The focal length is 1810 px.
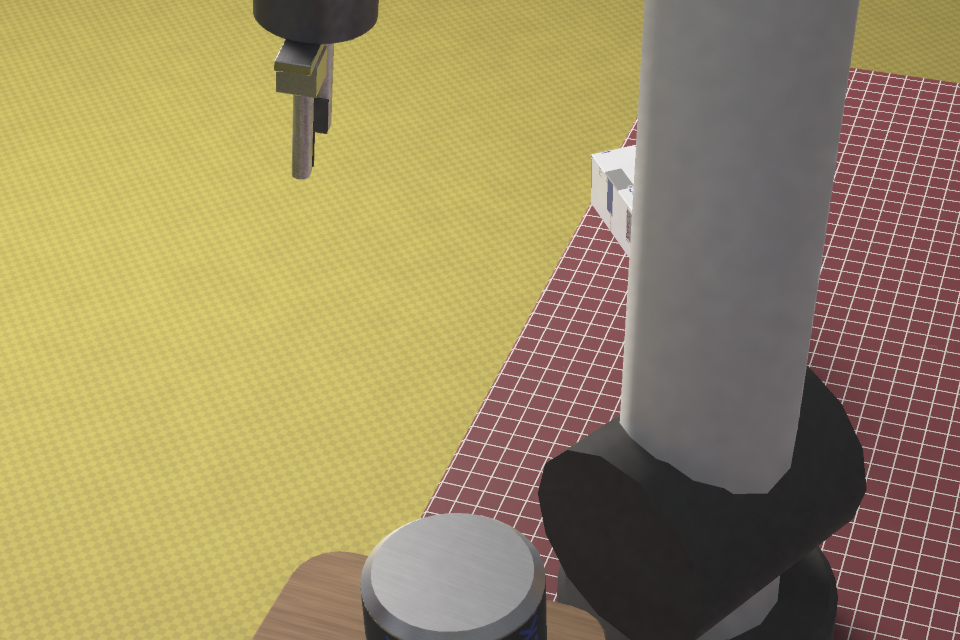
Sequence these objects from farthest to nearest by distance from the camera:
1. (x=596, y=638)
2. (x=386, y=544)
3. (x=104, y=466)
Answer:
(x=104, y=466), (x=596, y=638), (x=386, y=544)

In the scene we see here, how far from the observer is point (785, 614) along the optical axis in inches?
34.07

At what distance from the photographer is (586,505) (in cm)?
82.2

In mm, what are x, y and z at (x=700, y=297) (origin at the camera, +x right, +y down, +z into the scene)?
(88, -9, 726)

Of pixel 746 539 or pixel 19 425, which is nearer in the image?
pixel 746 539

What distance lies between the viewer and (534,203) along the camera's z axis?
9.403 ft

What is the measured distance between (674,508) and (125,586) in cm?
157.1

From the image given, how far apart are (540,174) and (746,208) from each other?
2.25 metres

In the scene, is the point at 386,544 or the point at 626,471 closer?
the point at 386,544

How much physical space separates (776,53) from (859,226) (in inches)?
21.39

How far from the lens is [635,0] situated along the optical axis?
133.11 inches

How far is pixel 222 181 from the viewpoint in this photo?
294.6 cm

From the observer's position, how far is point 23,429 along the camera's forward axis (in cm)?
247.9

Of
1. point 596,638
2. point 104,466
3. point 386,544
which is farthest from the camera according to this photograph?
point 104,466

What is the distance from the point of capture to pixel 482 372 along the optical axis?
2.54m

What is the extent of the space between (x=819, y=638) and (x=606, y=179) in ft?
1.30

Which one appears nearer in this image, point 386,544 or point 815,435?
point 386,544

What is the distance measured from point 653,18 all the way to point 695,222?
0.08 m

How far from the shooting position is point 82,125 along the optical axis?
309.8 cm

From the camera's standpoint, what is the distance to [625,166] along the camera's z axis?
1.17 meters

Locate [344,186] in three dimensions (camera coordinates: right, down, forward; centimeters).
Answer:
(-21.9, -21.5, 292.3)

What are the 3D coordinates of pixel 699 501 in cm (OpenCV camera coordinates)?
(9.5, 7.9, 78.4)

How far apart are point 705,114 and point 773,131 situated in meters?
0.03
